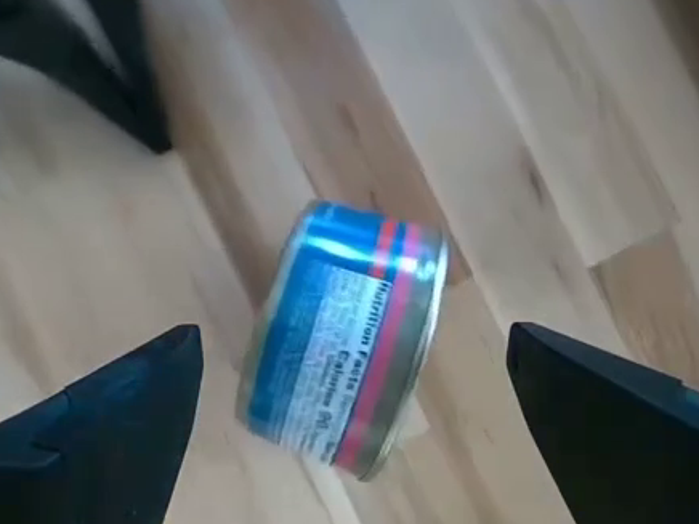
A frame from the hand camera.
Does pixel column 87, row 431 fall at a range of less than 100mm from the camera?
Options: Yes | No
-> Yes
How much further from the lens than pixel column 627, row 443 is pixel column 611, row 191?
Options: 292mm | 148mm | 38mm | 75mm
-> 148mm
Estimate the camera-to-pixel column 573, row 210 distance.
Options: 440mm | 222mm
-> 222mm
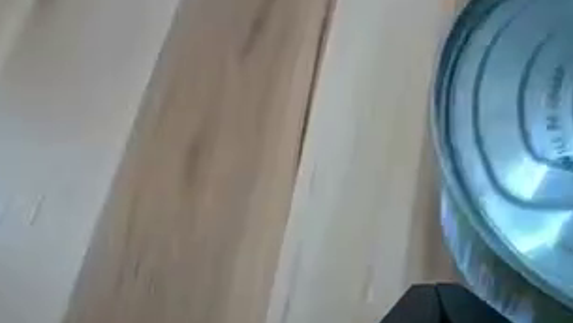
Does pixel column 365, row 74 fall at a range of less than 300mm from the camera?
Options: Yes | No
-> Yes
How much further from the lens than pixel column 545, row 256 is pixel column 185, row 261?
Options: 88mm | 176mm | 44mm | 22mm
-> 44mm
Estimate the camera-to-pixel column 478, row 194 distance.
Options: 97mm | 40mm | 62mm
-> 97mm
